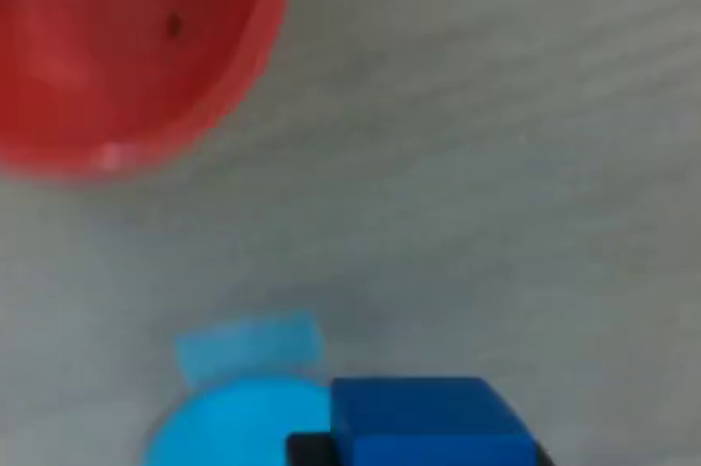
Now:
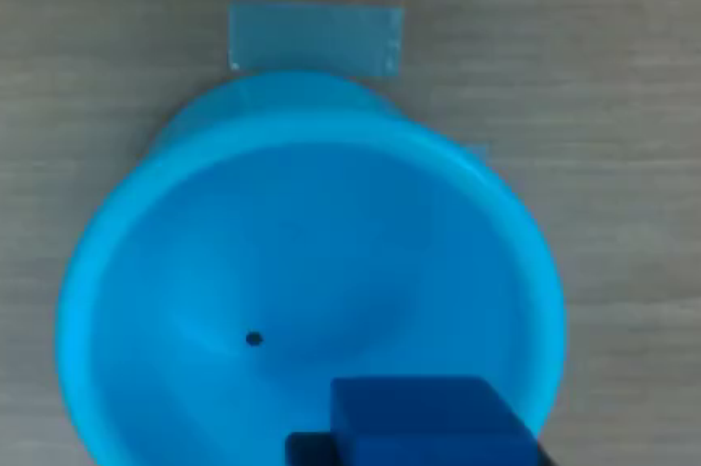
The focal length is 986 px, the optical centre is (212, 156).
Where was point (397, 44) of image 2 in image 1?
[317, 343]
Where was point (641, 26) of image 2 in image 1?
[511, 281]
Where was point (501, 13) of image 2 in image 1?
[392, 300]
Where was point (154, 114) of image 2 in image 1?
[140, 444]
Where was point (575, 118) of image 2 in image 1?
[484, 363]
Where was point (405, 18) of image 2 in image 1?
[316, 323]
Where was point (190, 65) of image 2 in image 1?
[156, 401]
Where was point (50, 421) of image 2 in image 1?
out of view
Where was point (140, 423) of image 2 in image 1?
out of view
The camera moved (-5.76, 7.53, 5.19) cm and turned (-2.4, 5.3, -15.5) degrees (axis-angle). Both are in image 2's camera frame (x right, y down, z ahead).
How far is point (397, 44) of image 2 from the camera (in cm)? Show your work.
In image 1: (317, 343)
Lens distortion: small
With the camera's turn undone = (317, 343) rotated by (2.4, -5.3, 15.5) degrees = (178, 309)
Disparity in y = 309 − 44 = 265 px
Pixels from centre = 309 − 156 = 153 px
Depth = (focal length × move down − pixels from centre × move ahead) / disparity = (986 × 7.53 − 153 × 5.19) / 265 = (7424.58 − 794.07) / 265 = 6630.51 / 265 = 25.0 cm
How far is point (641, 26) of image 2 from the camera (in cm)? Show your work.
In image 1: (511, 281)
Lens distortion: small
With the camera's turn undone = (511, 281) rotated by (2.4, -5.3, 15.5) degrees = (376, 299)
Disparity in y = 299 − 26 = 273 px
Pixels from centre = 299 − 156 = 143 px
Depth = (focal length × move down − pixels from centre × move ahead) / disparity = (986 × 7.53 − 143 × 5.19) / 273 = (7424.58 − 742.17) / 273 = 6682.41 / 273 = 24.5 cm
